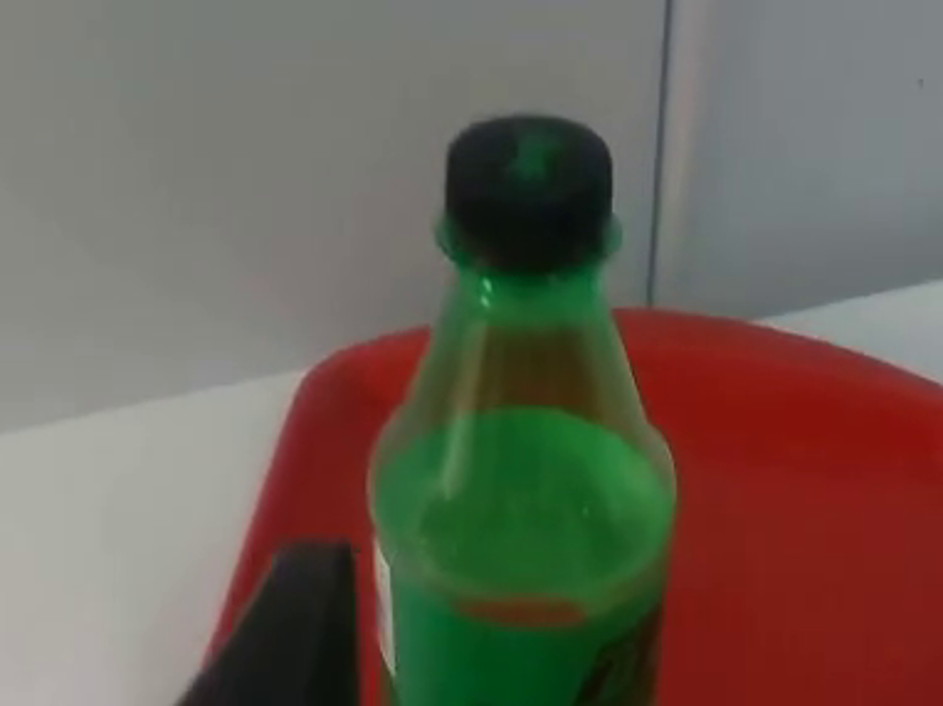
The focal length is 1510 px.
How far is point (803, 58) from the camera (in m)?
0.579
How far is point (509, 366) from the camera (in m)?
0.274
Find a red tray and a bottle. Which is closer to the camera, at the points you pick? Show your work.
Red tray: at (865, 618), depth ≈ 47.9 cm
Bottle: at (519, 475), depth ≈ 28.6 cm
Depths: 28.6 < 47.9
Answer: bottle
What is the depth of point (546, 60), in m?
0.544
